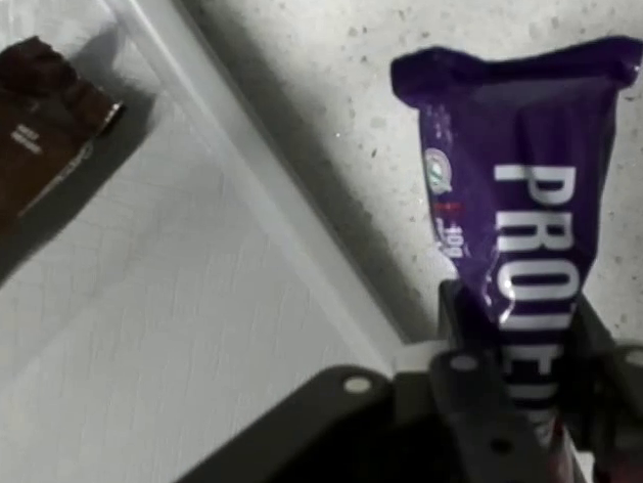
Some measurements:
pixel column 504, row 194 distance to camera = 13.1 cm
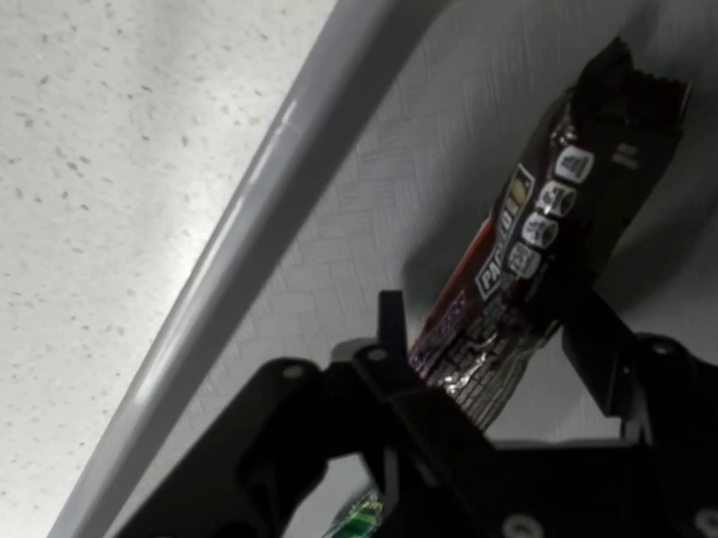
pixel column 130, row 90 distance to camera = 16.4 cm
